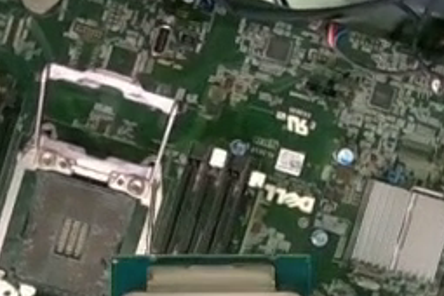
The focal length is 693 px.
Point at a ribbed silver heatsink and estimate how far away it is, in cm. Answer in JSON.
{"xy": [402, 229], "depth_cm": 34.6}
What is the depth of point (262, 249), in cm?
35.4
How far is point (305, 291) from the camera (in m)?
0.156
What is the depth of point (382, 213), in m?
0.345
